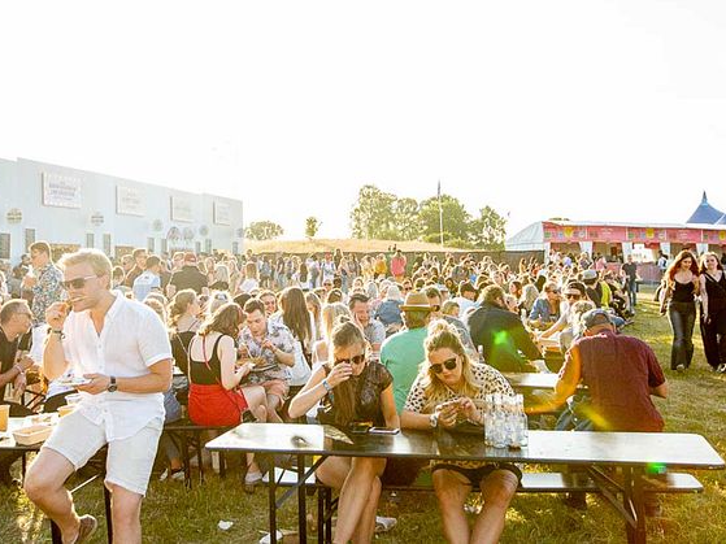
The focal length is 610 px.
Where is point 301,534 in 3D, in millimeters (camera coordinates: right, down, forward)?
(-343, 1468, 3380)

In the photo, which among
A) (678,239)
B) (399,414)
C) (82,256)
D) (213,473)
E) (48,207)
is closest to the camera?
(82,256)

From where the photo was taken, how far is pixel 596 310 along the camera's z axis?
175 inches

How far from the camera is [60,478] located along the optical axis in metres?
3.07

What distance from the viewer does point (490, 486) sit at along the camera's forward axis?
3.39m

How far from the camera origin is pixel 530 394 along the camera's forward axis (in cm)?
549

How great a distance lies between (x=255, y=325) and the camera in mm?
5443

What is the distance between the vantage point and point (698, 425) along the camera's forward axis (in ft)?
21.0

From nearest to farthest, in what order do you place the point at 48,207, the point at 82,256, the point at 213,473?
1. the point at 82,256
2. the point at 213,473
3. the point at 48,207

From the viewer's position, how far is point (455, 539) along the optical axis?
3239 millimetres

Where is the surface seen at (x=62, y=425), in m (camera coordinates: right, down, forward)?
(-1.61, 0.82, 3.19)

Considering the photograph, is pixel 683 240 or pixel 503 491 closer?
pixel 503 491

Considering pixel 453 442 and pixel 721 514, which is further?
pixel 721 514

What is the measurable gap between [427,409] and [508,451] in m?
0.64

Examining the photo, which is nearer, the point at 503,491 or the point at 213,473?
the point at 503,491

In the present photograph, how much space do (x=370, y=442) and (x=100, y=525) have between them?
7.29 feet

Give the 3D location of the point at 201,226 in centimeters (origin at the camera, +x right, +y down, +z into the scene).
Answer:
(-899, -253, 3350)

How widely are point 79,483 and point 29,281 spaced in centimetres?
553

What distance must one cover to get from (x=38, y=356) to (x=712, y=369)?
29.9ft

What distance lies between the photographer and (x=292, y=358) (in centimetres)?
554

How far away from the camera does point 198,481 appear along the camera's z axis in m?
4.97

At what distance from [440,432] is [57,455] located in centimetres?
204

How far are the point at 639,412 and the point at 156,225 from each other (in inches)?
1124
